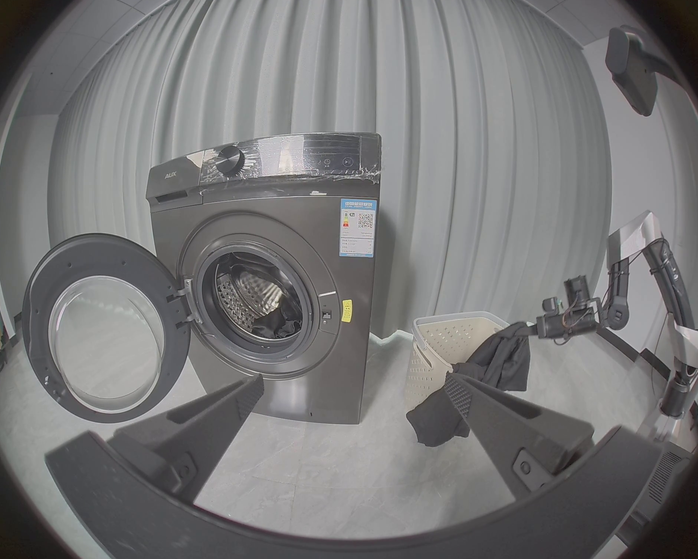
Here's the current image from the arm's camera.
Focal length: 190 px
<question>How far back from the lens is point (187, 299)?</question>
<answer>43.8 centimeters</answer>
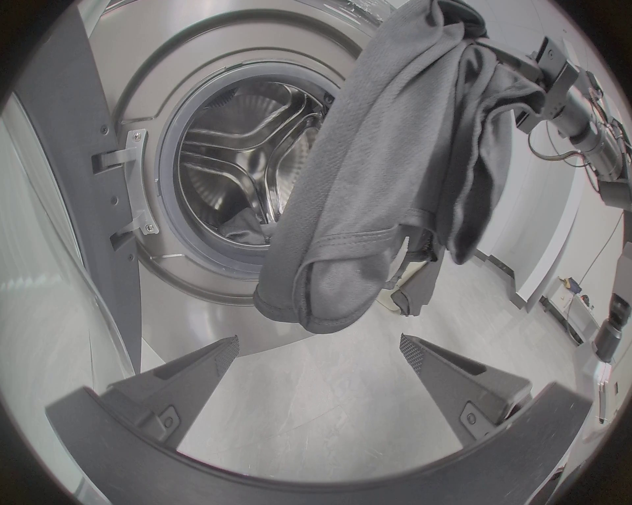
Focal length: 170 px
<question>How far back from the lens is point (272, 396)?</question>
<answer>35.5 centimeters</answer>
